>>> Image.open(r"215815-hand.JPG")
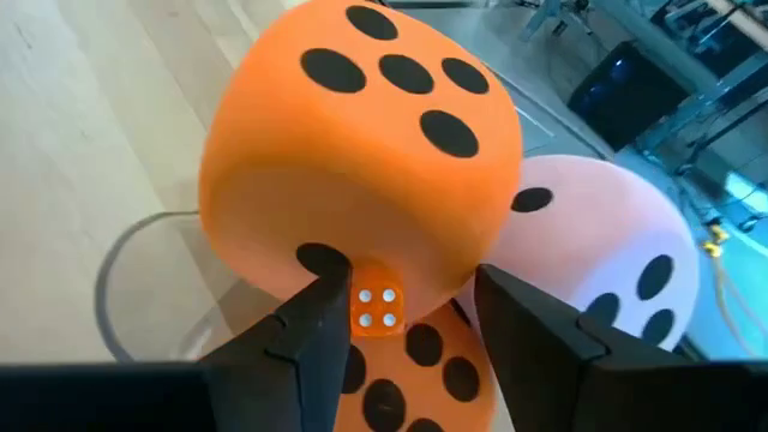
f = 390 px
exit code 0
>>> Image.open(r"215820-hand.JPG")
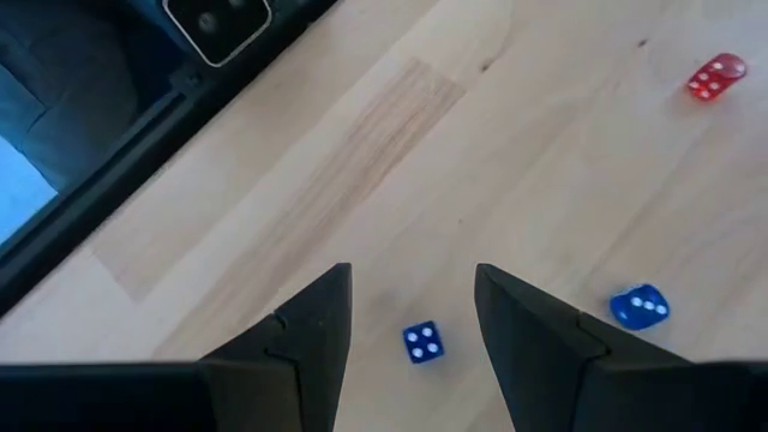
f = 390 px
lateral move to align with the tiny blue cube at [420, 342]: 0.004 m to the right
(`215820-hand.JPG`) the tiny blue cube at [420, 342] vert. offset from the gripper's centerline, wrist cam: 0.042 m down
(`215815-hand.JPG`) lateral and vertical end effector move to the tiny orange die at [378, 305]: 0.011 m to the left, then 0.003 m down
